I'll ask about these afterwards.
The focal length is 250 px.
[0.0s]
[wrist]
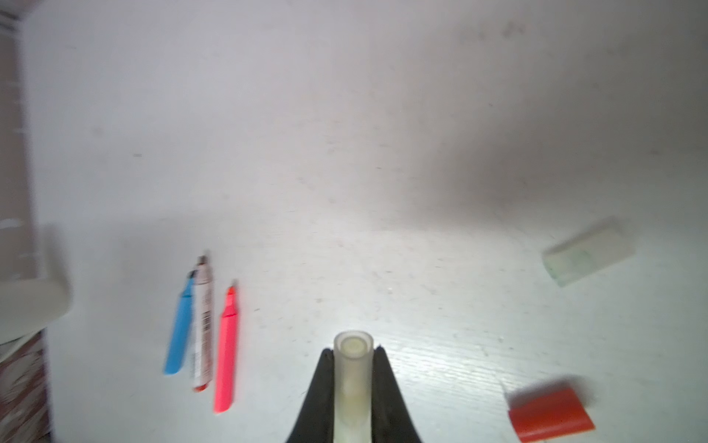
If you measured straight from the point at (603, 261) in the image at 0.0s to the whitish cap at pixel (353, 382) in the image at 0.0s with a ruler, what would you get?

The distance is about 0.149 m.

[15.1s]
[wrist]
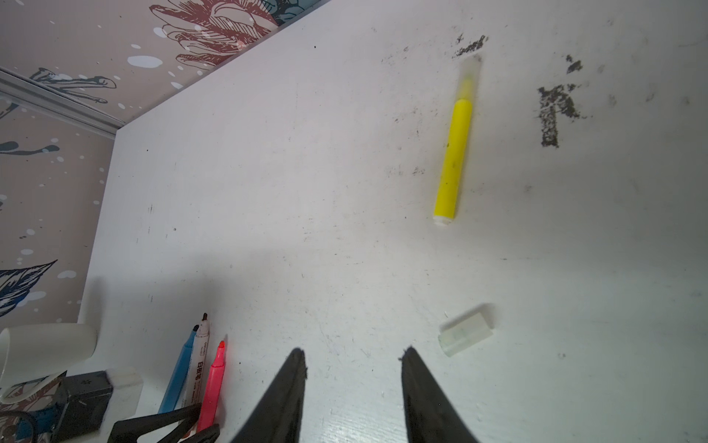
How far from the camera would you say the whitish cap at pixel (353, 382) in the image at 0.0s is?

0.087 m, roughly.

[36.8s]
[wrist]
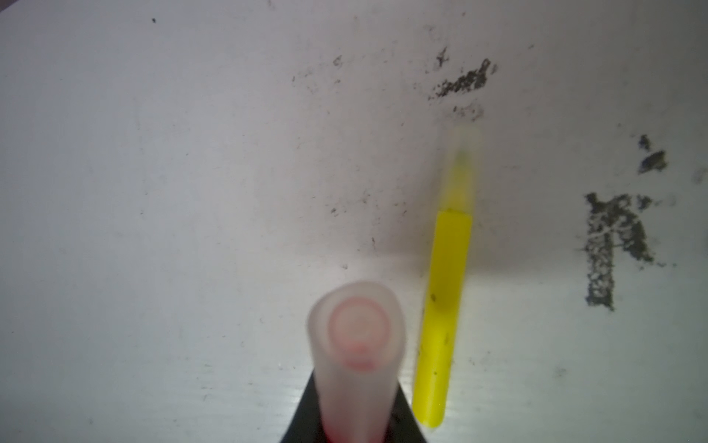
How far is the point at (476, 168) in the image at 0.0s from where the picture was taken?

0.160 m or so.

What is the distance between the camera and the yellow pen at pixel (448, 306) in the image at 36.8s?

0.112 m from the camera.

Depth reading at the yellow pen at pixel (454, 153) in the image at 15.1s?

Depth: 0.203 m.

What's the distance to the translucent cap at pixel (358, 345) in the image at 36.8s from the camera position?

The depth is 0.112 m.

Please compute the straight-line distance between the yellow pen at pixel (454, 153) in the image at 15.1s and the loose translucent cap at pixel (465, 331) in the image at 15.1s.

The distance is about 0.128 m.

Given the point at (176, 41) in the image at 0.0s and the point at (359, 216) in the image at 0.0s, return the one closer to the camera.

The point at (359, 216) in the image at 0.0s is nearer the lens.

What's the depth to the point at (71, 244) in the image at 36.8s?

The depth is 0.192 m.

